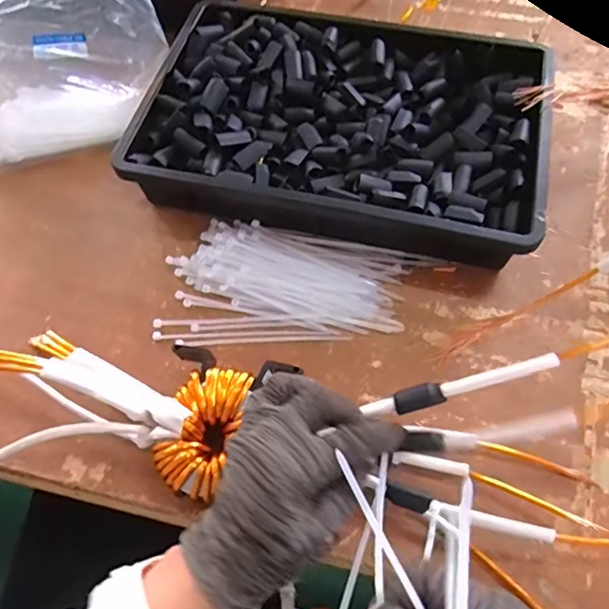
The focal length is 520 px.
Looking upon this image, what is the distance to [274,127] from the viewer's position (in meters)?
0.503

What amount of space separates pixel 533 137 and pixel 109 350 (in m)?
0.413

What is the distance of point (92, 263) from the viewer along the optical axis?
1.620 ft

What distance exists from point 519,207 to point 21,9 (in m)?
0.545

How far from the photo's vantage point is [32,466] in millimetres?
401

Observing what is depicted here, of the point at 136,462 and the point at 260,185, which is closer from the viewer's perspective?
the point at 136,462

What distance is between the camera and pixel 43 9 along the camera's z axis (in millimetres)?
567

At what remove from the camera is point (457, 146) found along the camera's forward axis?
1.577ft

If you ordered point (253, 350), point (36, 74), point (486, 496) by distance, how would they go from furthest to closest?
point (36, 74) → point (253, 350) → point (486, 496)

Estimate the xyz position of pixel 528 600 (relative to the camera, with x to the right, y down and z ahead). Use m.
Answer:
(0.149, 0.197, 0.344)

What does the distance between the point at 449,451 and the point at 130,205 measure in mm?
374

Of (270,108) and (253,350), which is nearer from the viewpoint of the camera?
(253,350)

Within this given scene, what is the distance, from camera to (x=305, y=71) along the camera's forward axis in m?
0.522

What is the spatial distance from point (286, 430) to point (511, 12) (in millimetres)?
602

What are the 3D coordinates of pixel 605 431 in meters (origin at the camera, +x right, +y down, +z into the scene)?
(0.232, 0.098, 0.399)

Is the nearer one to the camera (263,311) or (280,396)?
(280,396)

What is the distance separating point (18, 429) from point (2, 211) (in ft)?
0.761

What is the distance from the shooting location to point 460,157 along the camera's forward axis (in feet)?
1.558

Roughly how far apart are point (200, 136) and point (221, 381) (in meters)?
0.229

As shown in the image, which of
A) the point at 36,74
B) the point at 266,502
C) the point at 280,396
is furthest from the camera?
the point at 36,74

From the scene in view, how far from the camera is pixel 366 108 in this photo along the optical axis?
20.36 inches

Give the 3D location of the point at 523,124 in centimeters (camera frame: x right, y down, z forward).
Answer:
(19.9, -16.3, 47.6)

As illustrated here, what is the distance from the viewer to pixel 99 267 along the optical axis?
0.491m
